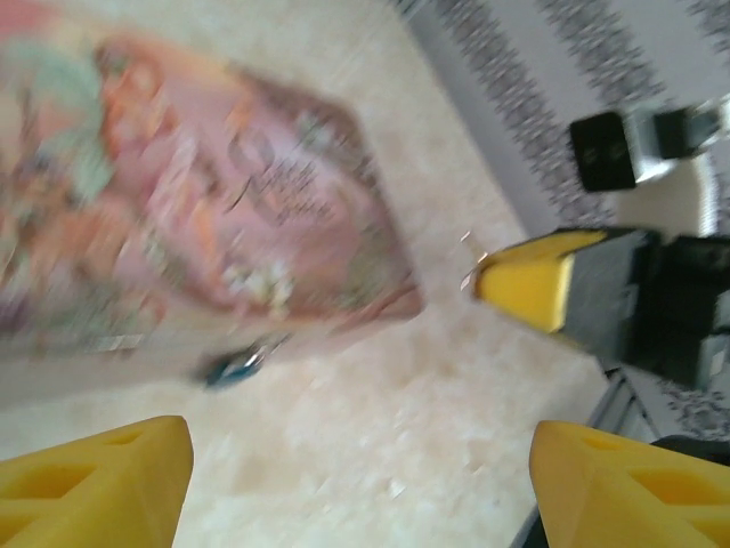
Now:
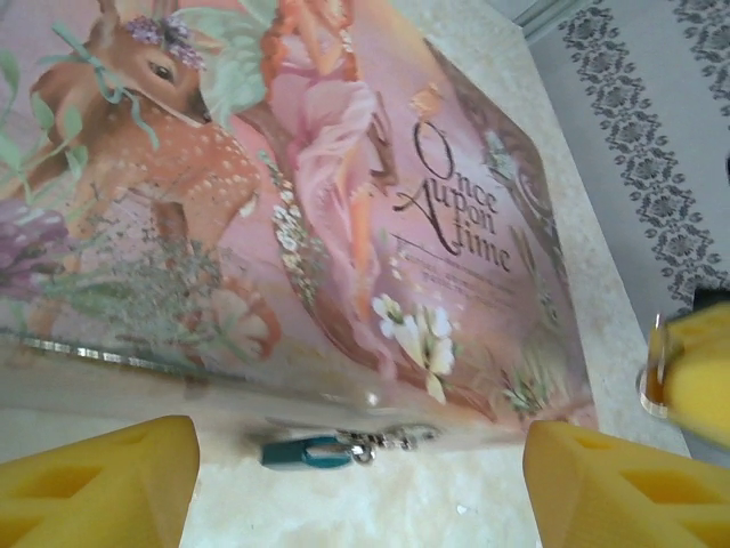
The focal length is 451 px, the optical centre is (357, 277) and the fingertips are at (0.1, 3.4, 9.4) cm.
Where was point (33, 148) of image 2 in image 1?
out of view
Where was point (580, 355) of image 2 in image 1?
[402, 259]
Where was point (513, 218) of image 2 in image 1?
[331, 176]
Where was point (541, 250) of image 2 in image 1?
[360, 191]
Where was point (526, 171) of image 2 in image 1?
[344, 131]
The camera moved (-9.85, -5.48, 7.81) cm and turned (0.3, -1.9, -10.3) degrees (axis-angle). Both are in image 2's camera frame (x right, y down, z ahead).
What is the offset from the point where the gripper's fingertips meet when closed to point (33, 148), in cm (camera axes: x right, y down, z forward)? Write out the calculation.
Match in image 1: out of view, so can't triangulate
Estimated depth ≈ 7.9 cm
Right of the camera = (x - centre x) · depth / focal length = (33 - 357) · 7.9 / 451 = -5.7 cm
Down from the camera = (y - centre y) · depth / focal length = (148 - 277) · 7.9 / 451 = -2.3 cm
Offset = (right, down, depth) - fingertips = (-5.7, -2.3, 7.9) - (0.1, 3.4, 9.4) = (-5.8, -5.7, -1.5) cm
Between the fingers? no
